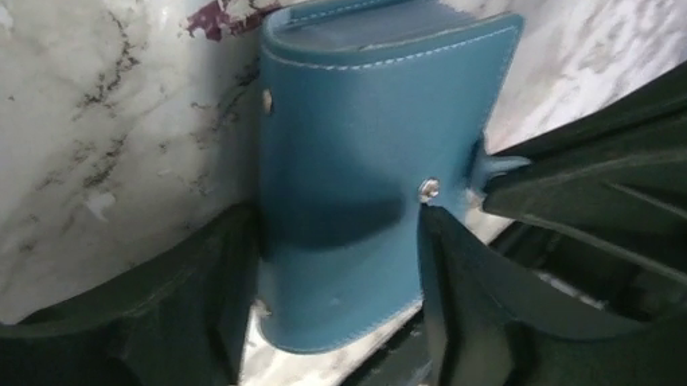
- How far should you strafe to line up with the card holder at pixel (382, 80)? Round it. Say it as you would aloud.
- Right by one centimetre
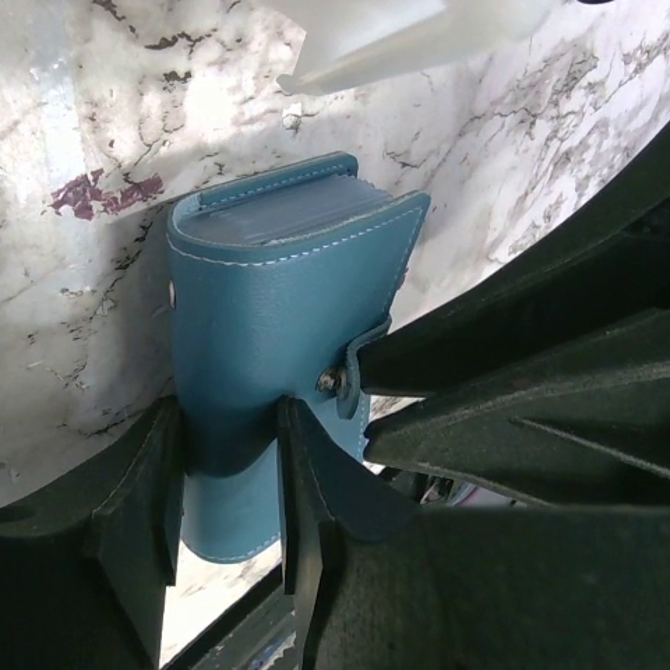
- How far should you strafe to line up with the card holder at pixel (272, 314)? Round it. Say it as you would aloud.
- Right by one centimetre
